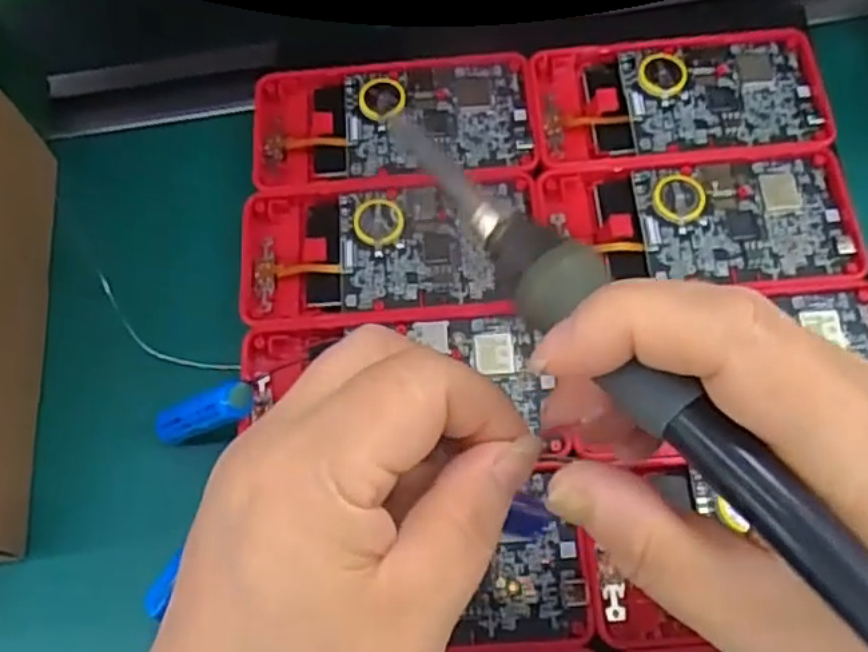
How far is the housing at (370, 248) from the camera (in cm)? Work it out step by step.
Opposite edges: (239, 284), (490, 263)
Actual size ≈ 10.4 cm
Size in pixels = √((490 - 239)² + (284 - 263)²) = 252 px
Focal length ≈ 790 px
Depth = focal length × actual size / size in pixels = 790 × 10.4 / 252 = 32.6 cm
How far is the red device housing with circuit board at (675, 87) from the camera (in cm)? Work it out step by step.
Opposite edges: (538, 111), (825, 85)
Actual size ≈ 12.5 cm
Size in pixels = √((825 - 538)² + (111 - 85)²) = 288 px
Depth = focal length × actual size / size in pixels = 790 × 12.5 / 288 = 34.3 cm
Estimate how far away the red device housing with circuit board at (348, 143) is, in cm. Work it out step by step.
Opposite edges: (251, 131), (535, 109)
Actual size ≈ 12.7 cm
Size in pixels = √((535 - 251)² + (131 - 109)²) = 285 px
Depth = focal length × actual size / size in pixels = 790 × 12.7 / 285 = 35.2 cm
